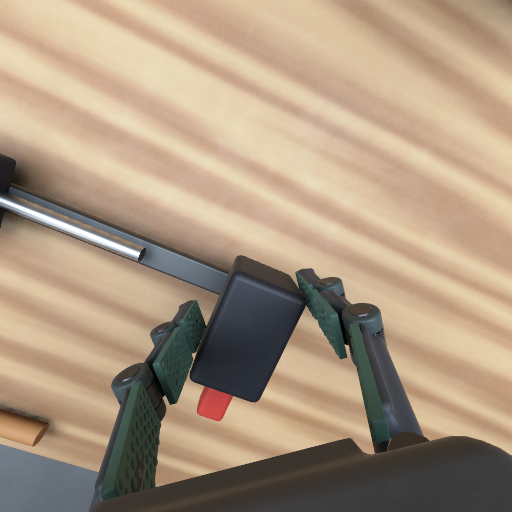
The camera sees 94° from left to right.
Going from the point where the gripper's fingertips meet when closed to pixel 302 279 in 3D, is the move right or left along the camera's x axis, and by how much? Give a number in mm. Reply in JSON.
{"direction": "right", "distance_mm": 35}

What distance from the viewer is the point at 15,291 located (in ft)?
0.825

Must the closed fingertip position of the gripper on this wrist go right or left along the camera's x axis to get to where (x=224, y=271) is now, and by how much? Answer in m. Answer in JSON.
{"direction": "left", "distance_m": 0.026}

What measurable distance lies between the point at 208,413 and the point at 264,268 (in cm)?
10.8

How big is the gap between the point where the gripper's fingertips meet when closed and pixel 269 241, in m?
0.102

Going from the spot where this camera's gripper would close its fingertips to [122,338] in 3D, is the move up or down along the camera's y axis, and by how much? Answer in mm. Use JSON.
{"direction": "down", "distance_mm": 54}

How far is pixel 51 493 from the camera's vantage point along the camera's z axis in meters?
1.194

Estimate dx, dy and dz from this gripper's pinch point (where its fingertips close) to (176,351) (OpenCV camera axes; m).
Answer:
(-0.039, 0.014, -0.036)

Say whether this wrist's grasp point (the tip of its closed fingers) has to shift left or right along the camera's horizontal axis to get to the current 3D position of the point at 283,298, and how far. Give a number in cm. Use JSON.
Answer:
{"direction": "right", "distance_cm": 2.0}

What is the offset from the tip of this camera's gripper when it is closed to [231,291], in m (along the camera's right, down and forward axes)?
(-0.010, -0.017, -0.025)

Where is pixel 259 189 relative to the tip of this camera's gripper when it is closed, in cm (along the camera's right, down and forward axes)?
(0.8, -10.5, 7.5)

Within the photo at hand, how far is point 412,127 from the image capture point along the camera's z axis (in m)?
0.236

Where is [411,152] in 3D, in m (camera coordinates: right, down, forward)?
(0.156, -0.104, 0.240)

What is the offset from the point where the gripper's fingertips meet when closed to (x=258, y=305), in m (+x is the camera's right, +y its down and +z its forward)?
(0.006, -0.008, -0.023)

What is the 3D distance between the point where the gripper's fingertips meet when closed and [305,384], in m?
0.178

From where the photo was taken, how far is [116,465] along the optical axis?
67 mm

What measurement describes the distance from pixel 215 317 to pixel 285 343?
0.152 feet

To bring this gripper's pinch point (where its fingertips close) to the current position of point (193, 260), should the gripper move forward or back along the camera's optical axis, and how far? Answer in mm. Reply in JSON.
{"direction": "forward", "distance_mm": 60}

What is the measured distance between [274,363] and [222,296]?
0.177 feet

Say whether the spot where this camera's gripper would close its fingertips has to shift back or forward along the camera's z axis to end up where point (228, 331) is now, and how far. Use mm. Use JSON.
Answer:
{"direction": "back", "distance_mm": 21}
